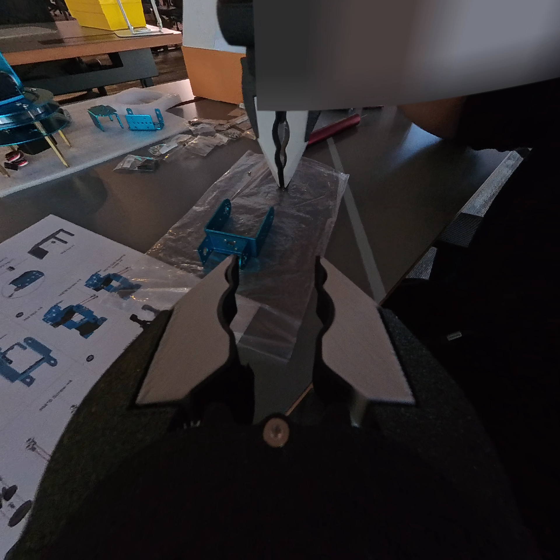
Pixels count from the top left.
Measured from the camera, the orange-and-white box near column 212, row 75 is 19.7 in away.
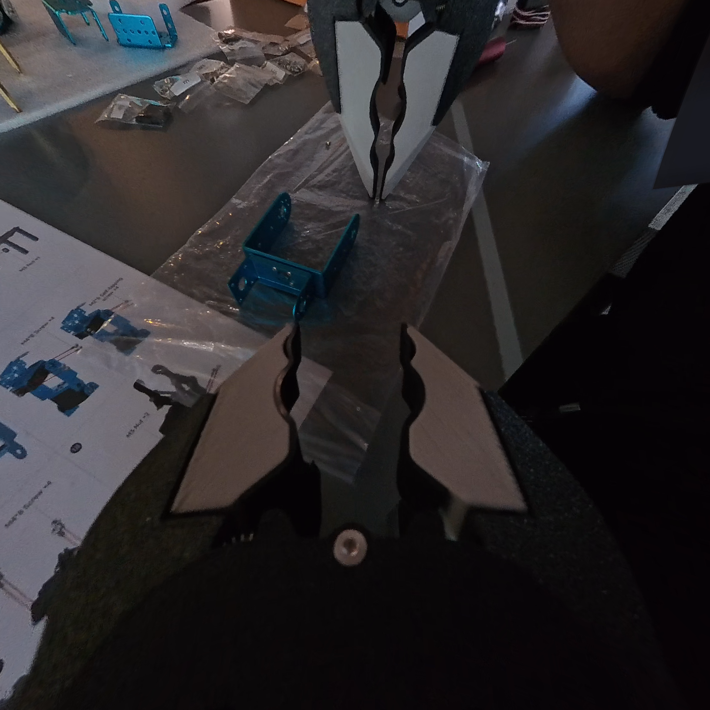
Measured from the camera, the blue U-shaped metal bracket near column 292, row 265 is 6.9 in away.
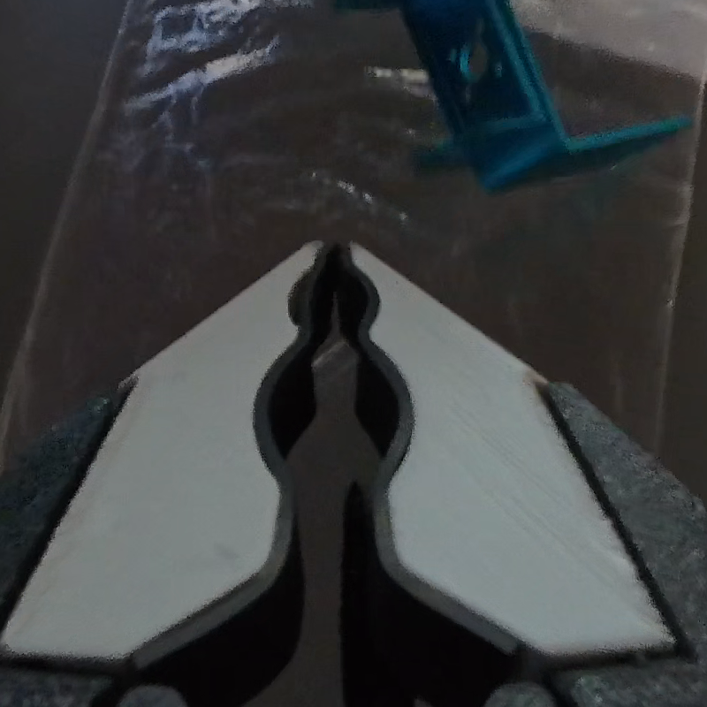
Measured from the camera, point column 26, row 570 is 2.8 in away.
